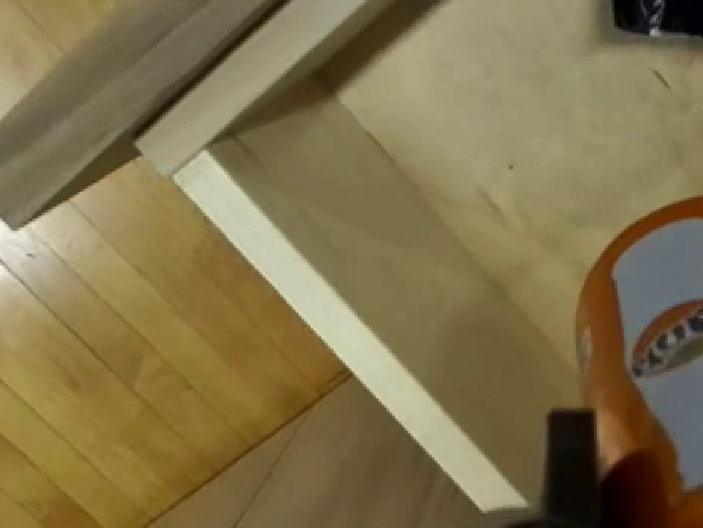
Operator: Give me the range from the camera to the surface at (390, 189). (Unit: inches) Number only.
Robot: 14.0
Operator: Can you tell how far the surface at (103, 273) is from the camera in inches? Number only.
Robot: 50.2
Operator: Can you tell how much farther the camera is from the surface at (617, 224) than from the surface at (634, 360) in inches? Number only.
Robot: 7.4
Operator: Say how far the surface at (418, 351) is from the surface at (346, 519). (Unit: inches) Number only.
Robot: 18.0
Operator: What's the camera-distance offset of the surface at (346, 519) beyond the surface at (626, 428) in inches? Number only.
Robot: 23.1
Operator: please estimate depth for the surface at (418, 351)
(Unit: inches) Number only.
Robot: 12.2
Operator: Calculate the distance from the surface at (617, 224) to the surface at (626, 428). (Unit: inches) Number only.
Robot: 8.2
Operator: Any idea how far the surface at (390, 189) is from the surface at (103, 273) in inches? Number only.
Robot: 37.8
